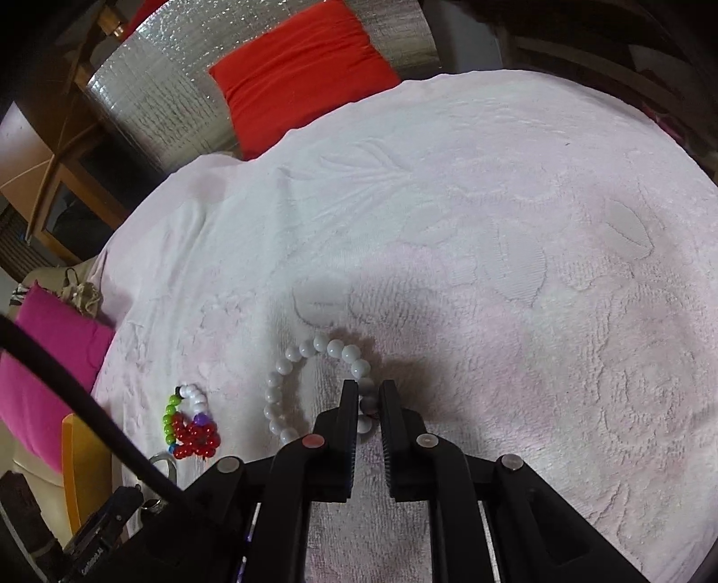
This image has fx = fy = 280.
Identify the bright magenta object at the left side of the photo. It is a pillow or cushion.
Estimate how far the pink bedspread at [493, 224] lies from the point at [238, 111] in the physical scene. Approximately 26.2 inches.
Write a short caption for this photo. Gripper reaching for a beaded bracelet
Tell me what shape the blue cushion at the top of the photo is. The cushion there is red, and roughly square.
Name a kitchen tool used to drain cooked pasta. A colander
